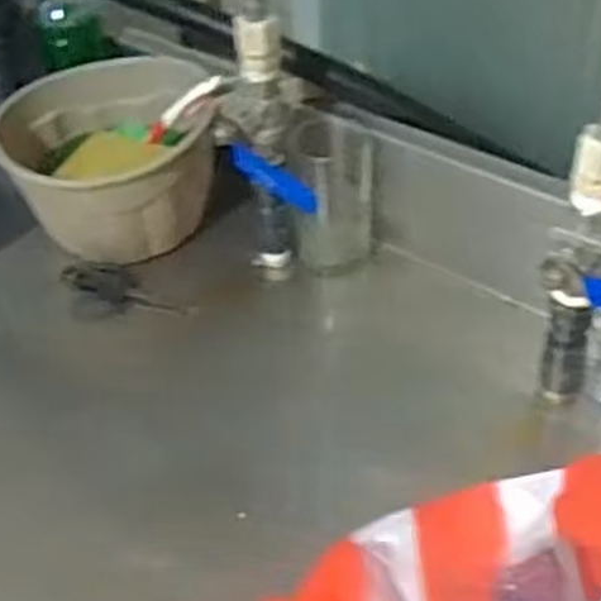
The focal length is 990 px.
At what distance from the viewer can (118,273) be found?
2.645 ft

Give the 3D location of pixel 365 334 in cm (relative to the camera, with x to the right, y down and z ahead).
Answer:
(5.5, 2.9, 85.0)

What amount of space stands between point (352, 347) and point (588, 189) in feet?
1.08

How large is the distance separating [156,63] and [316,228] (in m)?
0.21

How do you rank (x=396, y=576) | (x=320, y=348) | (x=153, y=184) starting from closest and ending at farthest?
(x=396, y=576) → (x=153, y=184) → (x=320, y=348)

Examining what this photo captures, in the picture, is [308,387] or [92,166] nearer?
[92,166]

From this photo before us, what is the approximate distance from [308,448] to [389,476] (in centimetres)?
8.1

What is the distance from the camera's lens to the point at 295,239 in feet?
2.59

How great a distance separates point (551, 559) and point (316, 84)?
47.2 cm

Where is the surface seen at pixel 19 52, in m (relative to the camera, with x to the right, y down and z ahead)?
(-0.245, -0.216, 0.871)

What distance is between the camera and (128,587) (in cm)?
87.9

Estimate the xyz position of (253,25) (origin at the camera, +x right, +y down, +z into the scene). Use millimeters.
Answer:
(-31, -181, 669)

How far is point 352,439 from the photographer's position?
0.90 metres

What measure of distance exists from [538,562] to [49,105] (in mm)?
609

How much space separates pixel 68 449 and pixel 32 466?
0.04 metres

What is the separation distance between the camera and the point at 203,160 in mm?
782

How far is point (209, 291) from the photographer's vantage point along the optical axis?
85.0 centimetres

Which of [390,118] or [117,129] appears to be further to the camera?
[117,129]

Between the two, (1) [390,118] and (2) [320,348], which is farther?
(2) [320,348]

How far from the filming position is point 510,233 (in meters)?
0.81

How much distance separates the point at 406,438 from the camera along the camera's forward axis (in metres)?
0.87

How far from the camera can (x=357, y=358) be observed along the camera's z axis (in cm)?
85.5

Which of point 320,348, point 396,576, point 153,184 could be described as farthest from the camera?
point 320,348
